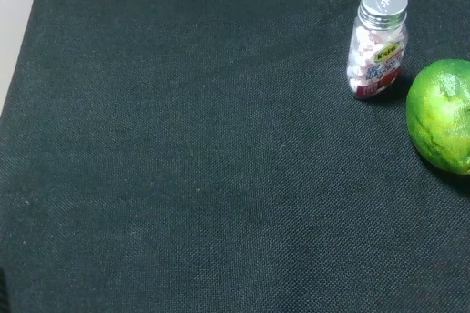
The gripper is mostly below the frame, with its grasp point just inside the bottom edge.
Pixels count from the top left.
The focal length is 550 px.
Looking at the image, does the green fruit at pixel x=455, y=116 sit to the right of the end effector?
yes

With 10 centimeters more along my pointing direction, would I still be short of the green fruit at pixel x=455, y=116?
yes

